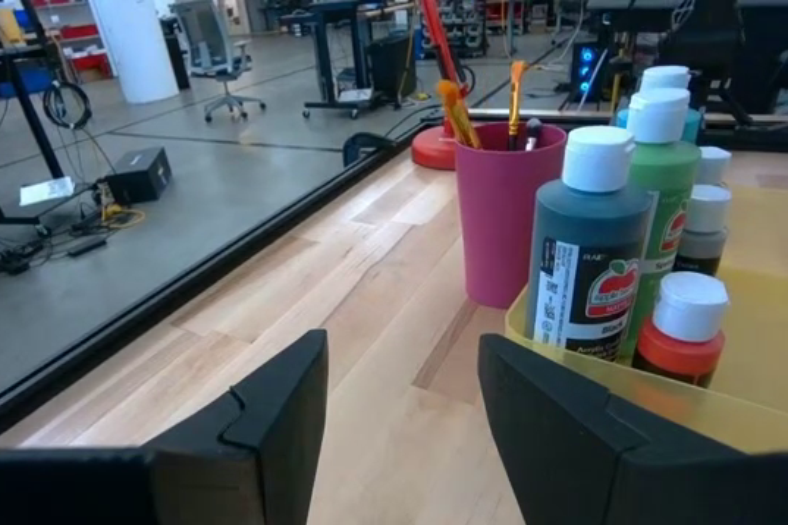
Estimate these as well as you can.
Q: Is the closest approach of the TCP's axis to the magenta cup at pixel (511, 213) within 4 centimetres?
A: No.
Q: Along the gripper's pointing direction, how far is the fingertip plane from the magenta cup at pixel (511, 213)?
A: 22.3 centimetres.
